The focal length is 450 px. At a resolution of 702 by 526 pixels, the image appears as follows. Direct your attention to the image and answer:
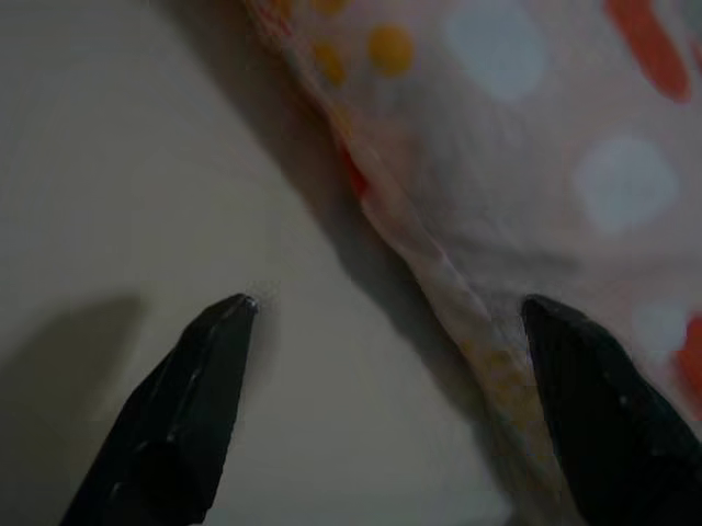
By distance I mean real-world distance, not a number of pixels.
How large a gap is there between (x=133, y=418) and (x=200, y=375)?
0.01 metres

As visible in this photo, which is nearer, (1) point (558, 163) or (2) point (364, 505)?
(1) point (558, 163)

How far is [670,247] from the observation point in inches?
6.29

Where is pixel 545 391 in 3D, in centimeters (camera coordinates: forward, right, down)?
(9.8, 4.2, 2.9)

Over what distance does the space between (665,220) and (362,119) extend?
115mm

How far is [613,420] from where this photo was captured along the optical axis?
0.245ft

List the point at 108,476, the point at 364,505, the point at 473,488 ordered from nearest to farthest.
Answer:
the point at 108,476 → the point at 364,505 → the point at 473,488

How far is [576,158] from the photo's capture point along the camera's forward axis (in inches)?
5.62

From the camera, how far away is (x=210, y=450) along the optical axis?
0.261ft

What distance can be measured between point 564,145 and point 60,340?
0.17 metres

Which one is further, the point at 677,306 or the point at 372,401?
the point at 372,401

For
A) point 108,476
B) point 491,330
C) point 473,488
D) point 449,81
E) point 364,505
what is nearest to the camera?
point 108,476

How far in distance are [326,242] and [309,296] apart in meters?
0.03

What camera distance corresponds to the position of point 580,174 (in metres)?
0.14

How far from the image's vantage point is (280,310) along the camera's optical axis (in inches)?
7.66

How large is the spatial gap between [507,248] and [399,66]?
6.7 cm

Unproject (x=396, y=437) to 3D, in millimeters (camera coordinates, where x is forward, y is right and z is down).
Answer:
(211, 20, 84)

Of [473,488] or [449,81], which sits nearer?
[449,81]

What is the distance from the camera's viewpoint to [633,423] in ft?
0.23

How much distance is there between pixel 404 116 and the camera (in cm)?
14.6

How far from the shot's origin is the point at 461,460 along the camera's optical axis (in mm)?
229

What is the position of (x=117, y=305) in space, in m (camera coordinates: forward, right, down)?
(0.158, -0.084, 0.016)

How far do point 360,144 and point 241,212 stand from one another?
0.210 feet
